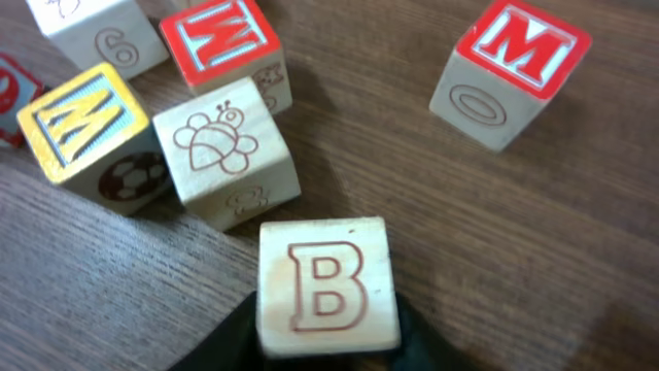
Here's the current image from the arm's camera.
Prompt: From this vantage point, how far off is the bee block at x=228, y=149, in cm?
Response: 9

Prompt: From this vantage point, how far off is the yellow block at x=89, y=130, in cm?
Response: 9

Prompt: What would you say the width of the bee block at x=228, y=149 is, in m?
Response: 0.03

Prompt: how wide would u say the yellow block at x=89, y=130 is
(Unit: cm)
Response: 3

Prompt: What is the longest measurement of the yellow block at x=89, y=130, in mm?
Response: 42

